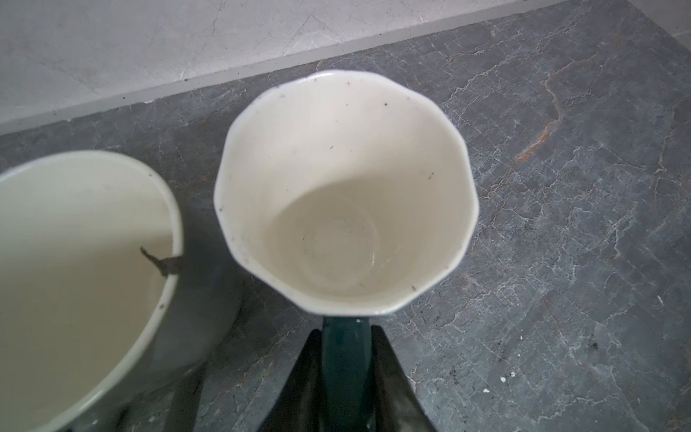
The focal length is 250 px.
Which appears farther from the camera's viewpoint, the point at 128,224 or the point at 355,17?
the point at 355,17

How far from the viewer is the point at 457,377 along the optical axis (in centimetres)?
16.5

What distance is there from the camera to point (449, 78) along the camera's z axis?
0.836ft

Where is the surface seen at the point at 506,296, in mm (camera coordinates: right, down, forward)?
(115, 53, 183)

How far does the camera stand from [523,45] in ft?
0.91

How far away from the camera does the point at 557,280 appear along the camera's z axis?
0.618 ft

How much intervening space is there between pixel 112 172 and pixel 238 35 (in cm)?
21.4

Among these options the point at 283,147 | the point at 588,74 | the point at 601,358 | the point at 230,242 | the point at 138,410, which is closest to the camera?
the point at 230,242

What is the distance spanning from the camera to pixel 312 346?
83 millimetres

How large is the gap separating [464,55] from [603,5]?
0.751 feet

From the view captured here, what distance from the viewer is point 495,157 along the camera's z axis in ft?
0.73

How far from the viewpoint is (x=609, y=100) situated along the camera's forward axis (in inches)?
10.01

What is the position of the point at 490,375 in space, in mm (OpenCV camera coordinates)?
(92, 94, 166)

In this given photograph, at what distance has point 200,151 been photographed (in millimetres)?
211

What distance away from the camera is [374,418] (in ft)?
0.24

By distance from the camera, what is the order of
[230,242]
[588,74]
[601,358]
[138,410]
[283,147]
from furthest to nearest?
[588,74], [601,358], [138,410], [283,147], [230,242]

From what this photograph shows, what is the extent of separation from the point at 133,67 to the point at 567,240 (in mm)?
406

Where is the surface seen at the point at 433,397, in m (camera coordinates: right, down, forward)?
(0.054, 0.103, 0.160)

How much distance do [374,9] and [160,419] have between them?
371 millimetres

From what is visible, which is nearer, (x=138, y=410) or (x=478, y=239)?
(x=138, y=410)

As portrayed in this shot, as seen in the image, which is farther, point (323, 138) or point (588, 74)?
point (588, 74)

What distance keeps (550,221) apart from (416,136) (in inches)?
7.00

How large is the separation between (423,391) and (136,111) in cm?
30.8
